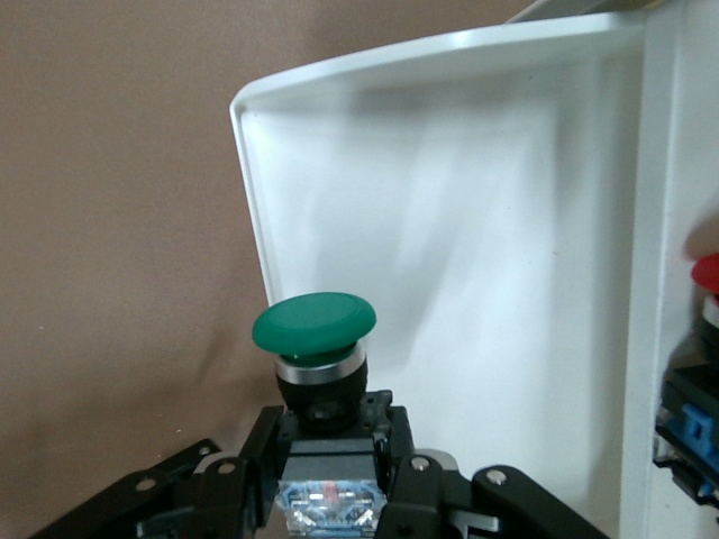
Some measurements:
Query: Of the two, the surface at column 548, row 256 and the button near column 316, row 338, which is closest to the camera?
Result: button near column 316, row 338
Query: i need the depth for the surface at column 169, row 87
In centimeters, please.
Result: 23.6
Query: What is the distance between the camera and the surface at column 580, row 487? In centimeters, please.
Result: 25.3
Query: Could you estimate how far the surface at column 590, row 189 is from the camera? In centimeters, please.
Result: 19.1
